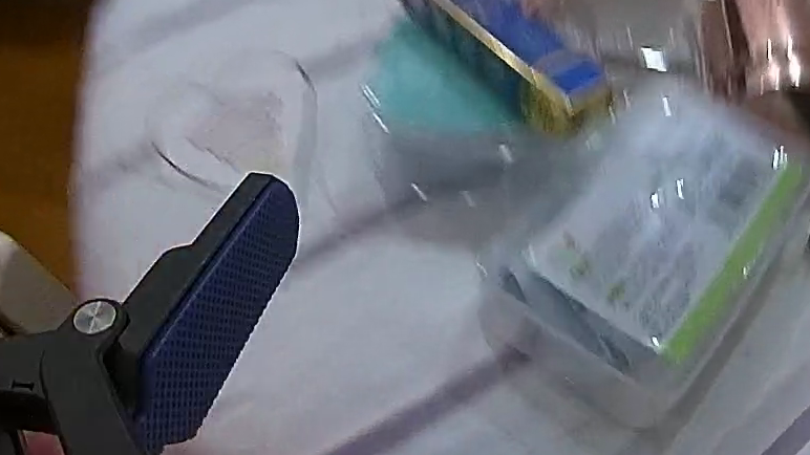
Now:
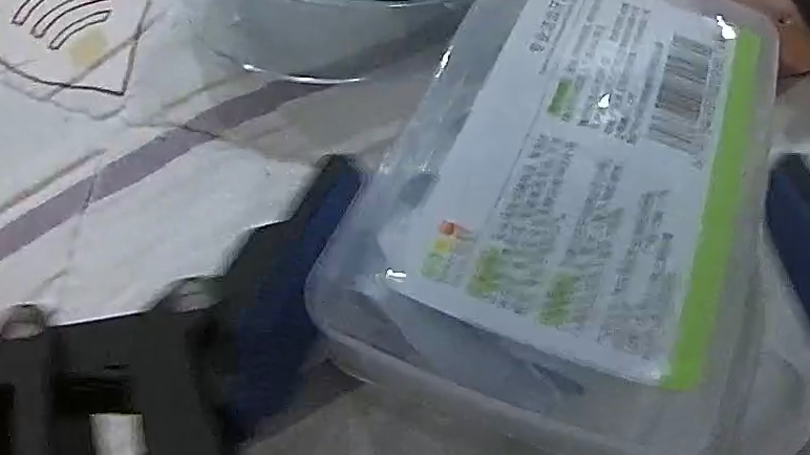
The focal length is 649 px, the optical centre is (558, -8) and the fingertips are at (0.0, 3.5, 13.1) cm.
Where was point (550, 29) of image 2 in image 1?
[616, 153]
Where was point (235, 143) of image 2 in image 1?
[396, 234]
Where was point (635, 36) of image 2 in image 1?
[675, 154]
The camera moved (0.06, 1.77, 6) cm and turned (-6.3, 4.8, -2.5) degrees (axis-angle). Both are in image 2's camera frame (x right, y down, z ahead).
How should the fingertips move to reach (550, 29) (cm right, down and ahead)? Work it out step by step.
Same point in image 1: (616, 153)
Lens distortion: too large to triangulate
Estimated depth ≈ 11.2 cm
Right of the camera = (x - centre x) * depth / focal length = (550 - 558) * 11.2 / 649 = -0.1 cm
Down from the camera = (y - centre y) * depth / focal length = (29 - (-8)) * 11.2 / 649 = 0.6 cm
From the fingertips = (right, down, depth) - fingertips = (-0.1, 0.6, 11.2) - (0.0, 3.5, 13.1) = (-0.1, -2.9, -1.9) cm
Would closing now pinch that exact spot? no
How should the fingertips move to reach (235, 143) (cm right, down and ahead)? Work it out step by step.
Same point in image 1: (396, 234)
Lens distortion: too large to triangulate
Estimated depth ≈ 11.8 cm
Right of the camera ≈ -6.6 cm
Down from the camera ≈ 3.1 cm
From the fingertips = (right, down, depth) - fingertips = (-6.6, 3.1, 11.8) - (0.0, 3.5, 13.1) = (-6.6, -0.4, -1.3) cm
Would closing now pinch that exact spot? no
